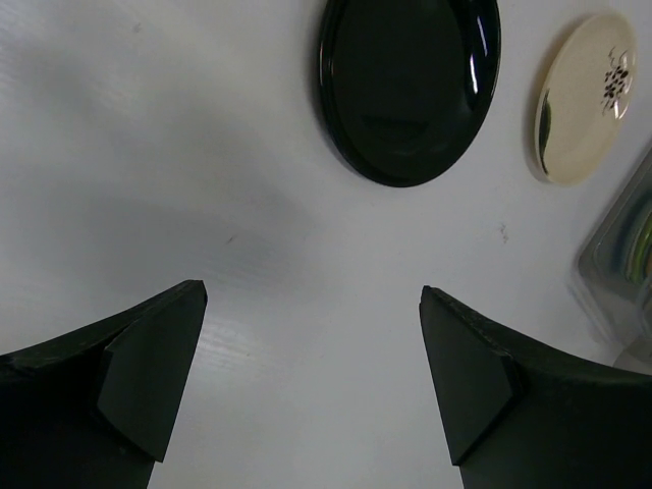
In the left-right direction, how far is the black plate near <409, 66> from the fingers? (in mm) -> 58 mm right
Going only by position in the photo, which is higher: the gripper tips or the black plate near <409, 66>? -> the black plate near <409, 66>
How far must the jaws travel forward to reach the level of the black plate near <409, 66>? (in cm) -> around 17.2 cm
